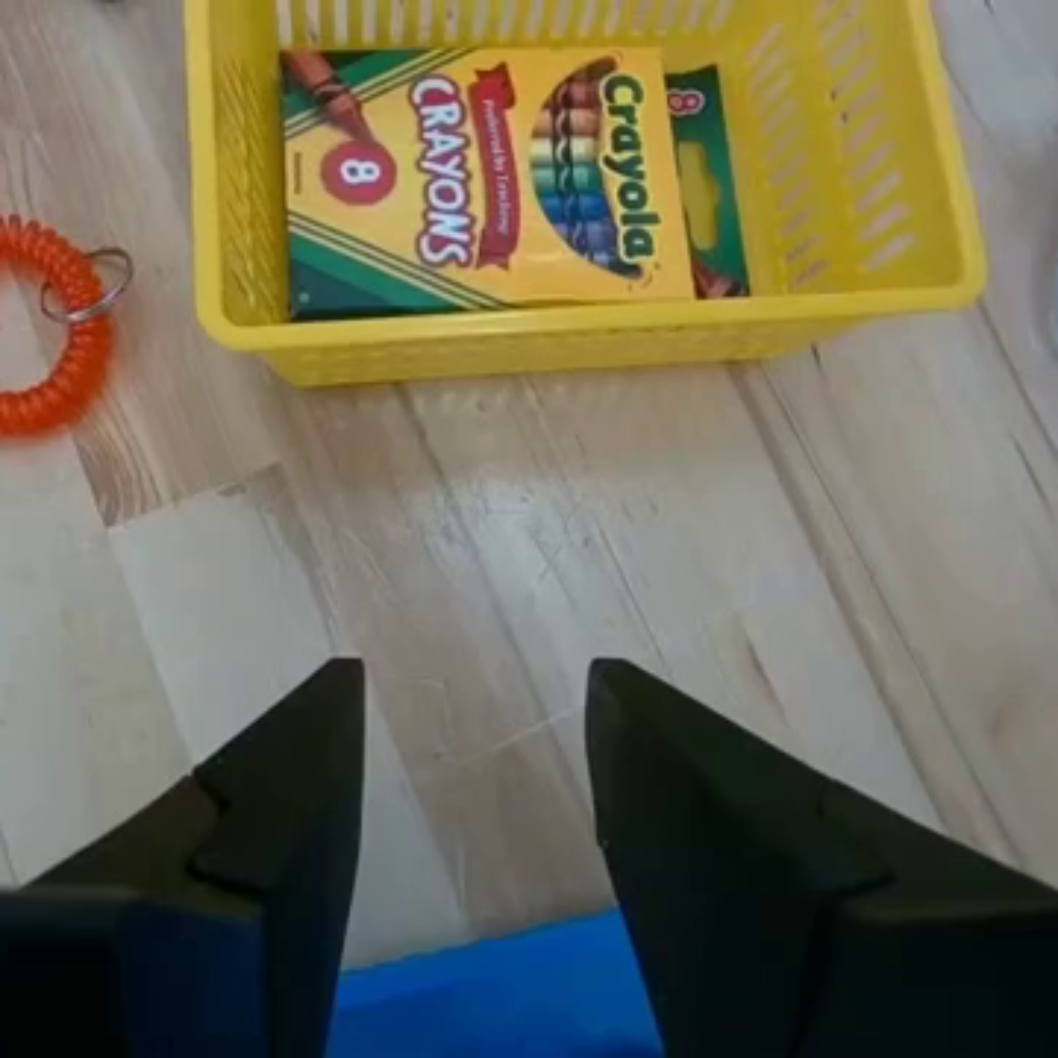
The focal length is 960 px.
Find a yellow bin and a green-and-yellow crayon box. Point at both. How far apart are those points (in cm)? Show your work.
Yellow bin: pixel (865, 248), depth ~ 21.1 cm
Green-and-yellow crayon box: pixel (480, 160), depth ~ 23.2 cm
Difference across the image ~ 8.8 cm
Depth difference = 23.2 - 21.1 = 2.1 cm
Total distance = sqrt(difference across the image**2 + depth difference**2) = sqrt(8.8**2 + 2.1**2) = 9.0 cm
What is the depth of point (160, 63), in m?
0.247
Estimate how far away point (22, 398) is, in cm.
22.3
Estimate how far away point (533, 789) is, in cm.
21.8
